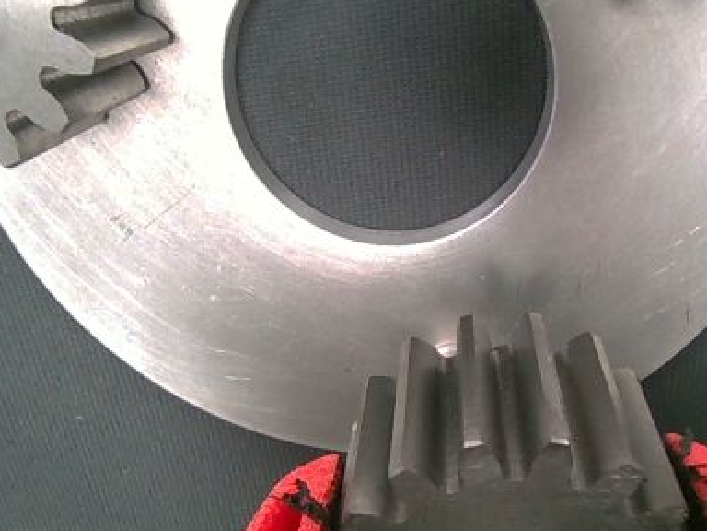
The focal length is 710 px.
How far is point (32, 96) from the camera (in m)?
0.082
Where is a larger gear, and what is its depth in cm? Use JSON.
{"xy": [514, 517], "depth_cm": 7.6}
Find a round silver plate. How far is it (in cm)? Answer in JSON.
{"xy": [260, 308], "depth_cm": 12.3}
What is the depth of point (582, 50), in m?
0.106
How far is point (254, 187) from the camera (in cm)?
11.4
